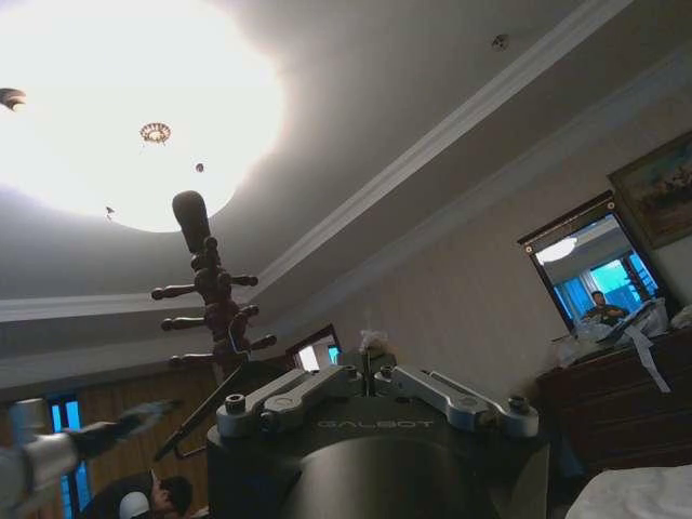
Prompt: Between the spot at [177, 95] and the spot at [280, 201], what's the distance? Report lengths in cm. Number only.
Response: 127

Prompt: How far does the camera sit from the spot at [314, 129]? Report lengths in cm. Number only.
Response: 238

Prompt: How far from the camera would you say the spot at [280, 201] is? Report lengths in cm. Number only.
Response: 299

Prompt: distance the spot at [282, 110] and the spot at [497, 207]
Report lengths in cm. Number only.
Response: 226

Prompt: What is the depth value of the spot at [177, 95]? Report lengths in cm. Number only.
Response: 178

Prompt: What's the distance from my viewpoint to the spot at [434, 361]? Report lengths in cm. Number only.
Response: 405

